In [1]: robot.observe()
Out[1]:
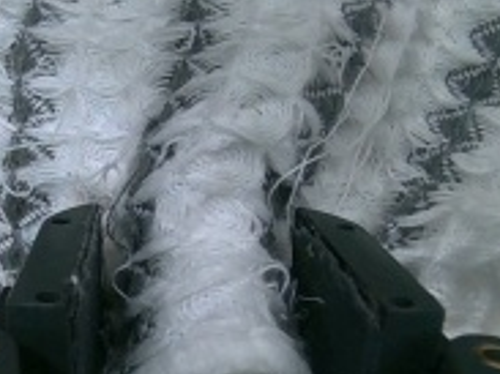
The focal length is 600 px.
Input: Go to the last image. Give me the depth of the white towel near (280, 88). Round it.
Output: 10 centimeters
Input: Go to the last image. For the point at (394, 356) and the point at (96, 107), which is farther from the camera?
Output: The point at (96, 107)
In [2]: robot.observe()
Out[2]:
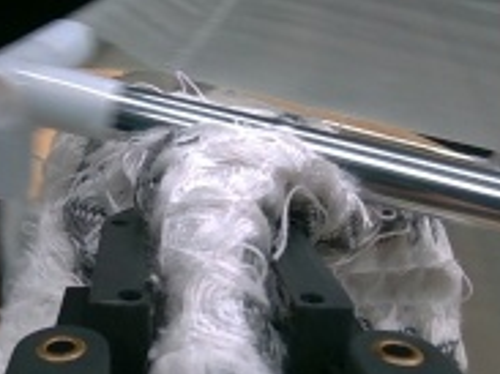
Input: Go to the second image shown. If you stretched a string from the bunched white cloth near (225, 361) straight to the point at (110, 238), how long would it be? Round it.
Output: 3 centimeters
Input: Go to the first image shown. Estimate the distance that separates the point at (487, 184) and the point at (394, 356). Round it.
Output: 5 centimeters
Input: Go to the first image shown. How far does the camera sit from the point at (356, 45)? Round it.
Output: 11 centimeters
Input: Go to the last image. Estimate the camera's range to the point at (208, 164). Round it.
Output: 10 centimeters
